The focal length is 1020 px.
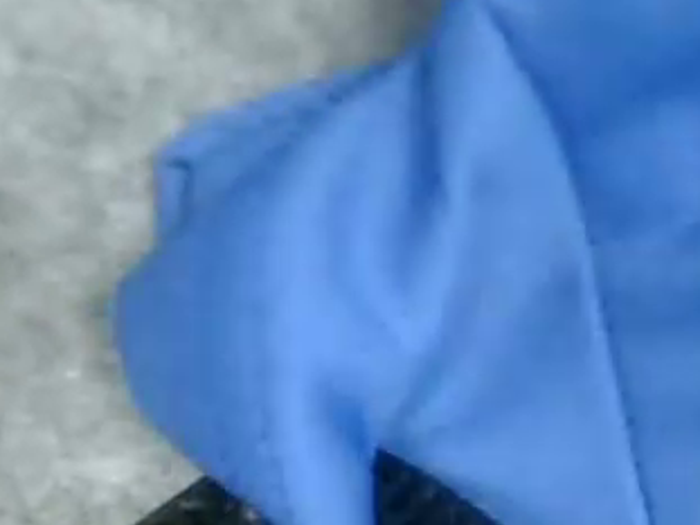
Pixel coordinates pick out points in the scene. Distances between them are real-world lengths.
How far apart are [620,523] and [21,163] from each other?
72 mm

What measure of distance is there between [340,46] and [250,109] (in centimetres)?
1.0

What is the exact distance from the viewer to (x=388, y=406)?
107mm

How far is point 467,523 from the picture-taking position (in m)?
0.11

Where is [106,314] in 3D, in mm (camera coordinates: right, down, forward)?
(-25, 5, 106)

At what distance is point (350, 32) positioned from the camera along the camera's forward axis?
9.4 centimetres

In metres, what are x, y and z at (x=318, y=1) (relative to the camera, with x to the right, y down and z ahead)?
(-0.003, -0.023, 0.093)

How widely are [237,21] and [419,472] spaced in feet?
0.17

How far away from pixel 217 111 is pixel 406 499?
46 millimetres

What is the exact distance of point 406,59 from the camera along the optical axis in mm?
93

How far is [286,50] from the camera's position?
0.310ft

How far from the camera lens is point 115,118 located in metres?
0.10

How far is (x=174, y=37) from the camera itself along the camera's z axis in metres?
0.09

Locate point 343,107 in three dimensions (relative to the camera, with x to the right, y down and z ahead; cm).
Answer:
(-0.1, -1.4, 9.4)

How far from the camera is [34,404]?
110 millimetres

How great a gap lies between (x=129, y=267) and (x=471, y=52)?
3.9 cm

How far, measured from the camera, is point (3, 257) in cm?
10.3
